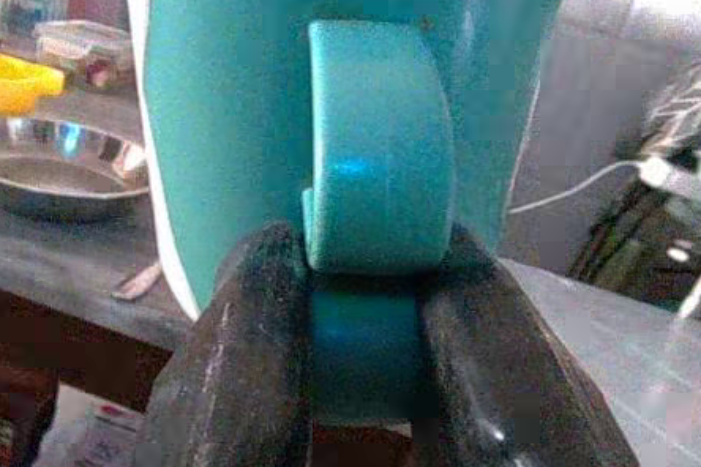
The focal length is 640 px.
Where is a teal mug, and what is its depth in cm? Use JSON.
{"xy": [351, 106], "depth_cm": 7.2}
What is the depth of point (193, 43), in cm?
9.7
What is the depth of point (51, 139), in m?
0.519
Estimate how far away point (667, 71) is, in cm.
87.4
